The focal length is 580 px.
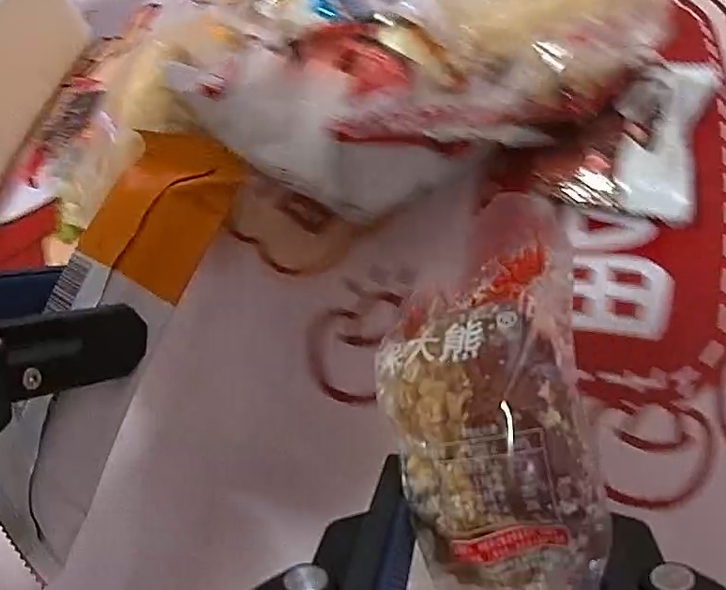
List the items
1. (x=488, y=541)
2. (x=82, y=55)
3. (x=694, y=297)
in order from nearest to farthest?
(x=488, y=541) < (x=694, y=297) < (x=82, y=55)

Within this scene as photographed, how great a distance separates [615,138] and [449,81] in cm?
5.7

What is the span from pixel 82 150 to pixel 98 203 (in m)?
0.035

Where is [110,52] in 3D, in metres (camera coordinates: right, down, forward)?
(-0.176, -0.159, 0.334)

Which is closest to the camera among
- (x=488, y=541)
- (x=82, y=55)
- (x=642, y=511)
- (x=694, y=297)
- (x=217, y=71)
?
(x=488, y=541)

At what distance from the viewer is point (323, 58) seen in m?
0.178

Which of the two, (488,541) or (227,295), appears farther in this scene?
(227,295)

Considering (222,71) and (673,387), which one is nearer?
(673,387)

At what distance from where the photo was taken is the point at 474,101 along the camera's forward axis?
166 mm

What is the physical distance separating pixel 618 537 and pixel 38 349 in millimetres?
125

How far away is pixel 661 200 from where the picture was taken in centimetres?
15.7

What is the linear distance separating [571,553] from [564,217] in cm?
12.5

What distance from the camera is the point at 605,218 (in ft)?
0.581

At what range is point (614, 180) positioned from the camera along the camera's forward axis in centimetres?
16.6

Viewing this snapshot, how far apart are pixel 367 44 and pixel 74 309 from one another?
120 millimetres

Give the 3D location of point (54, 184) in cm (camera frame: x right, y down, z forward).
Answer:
(-17.5, -6.2, 28.4)

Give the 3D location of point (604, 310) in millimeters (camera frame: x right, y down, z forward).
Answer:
(73, 5, 164)

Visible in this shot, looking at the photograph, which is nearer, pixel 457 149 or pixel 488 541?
pixel 488 541

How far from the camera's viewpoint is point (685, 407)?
0.470ft

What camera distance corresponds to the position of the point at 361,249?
7.88 inches

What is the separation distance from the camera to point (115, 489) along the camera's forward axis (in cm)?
19.0

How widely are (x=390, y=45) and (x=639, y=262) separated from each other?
4.14 inches

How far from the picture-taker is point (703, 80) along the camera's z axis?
17.6cm
